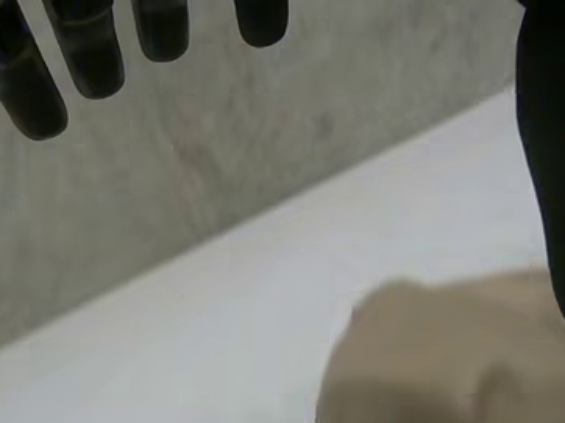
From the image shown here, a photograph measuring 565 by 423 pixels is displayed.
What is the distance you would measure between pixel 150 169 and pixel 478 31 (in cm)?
51.7

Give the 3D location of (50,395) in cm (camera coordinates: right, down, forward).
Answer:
(-23.8, 18.9, 61.0)

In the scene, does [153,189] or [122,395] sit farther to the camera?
[153,189]

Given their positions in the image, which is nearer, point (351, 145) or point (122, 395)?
point (122, 395)

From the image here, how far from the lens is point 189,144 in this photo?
0.787 meters

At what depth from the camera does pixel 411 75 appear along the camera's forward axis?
890 millimetres

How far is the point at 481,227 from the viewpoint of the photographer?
623mm

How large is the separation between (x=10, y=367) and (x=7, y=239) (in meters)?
0.151

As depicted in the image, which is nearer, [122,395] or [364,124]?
[122,395]

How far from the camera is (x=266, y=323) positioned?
60.7cm

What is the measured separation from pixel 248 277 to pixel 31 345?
27.3cm

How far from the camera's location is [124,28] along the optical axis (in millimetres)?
732

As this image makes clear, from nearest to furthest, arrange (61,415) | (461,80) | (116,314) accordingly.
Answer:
(61,415) < (116,314) < (461,80)

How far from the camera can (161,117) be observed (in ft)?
2.522

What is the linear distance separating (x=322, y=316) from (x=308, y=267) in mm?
96

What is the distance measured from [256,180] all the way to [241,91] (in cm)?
11.6

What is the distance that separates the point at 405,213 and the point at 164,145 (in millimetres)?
307

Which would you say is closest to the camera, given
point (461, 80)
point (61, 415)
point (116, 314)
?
point (61, 415)

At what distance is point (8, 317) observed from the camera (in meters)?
0.737

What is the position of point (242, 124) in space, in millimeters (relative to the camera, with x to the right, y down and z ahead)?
(-52, -111, 808)

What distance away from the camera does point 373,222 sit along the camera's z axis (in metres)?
0.712

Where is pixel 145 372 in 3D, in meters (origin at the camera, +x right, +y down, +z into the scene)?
(-0.136, 0.160, 0.597)

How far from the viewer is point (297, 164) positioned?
2.780 ft
